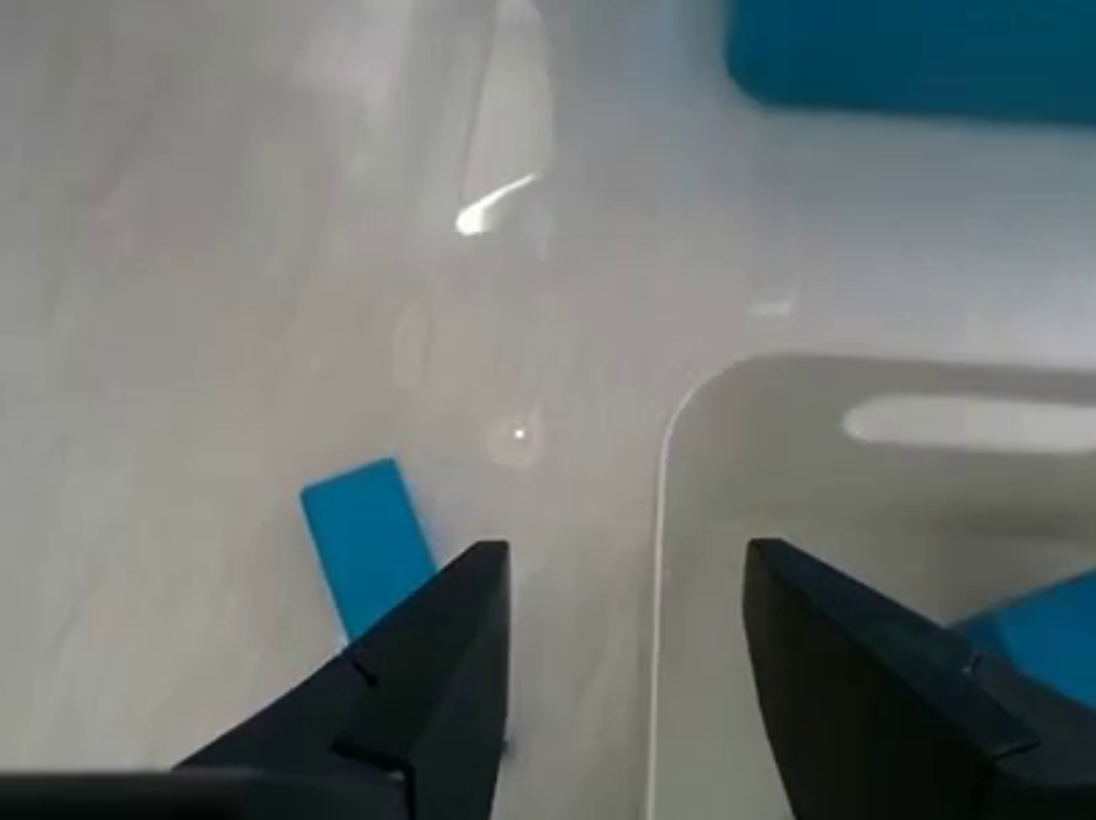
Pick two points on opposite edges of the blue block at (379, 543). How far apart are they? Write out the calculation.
Physical span ≈ 2.4 cm
Edges: (321, 564), (423, 528)
Apparent span = √((423 - 321)² + (564 - 528)²) = 108 px
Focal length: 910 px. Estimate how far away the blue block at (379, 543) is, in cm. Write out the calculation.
Distance = focal length · physical span / apparent span = 910 · 2.4 / 108 = 20.2 cm
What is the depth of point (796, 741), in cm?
9.2
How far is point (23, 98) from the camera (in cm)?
27.5
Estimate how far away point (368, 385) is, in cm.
24.0
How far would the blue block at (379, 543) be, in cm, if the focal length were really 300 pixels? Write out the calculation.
Distance = focal length · physical span / apparent span = 300 · 2.4 / 108 = 6.7 cm
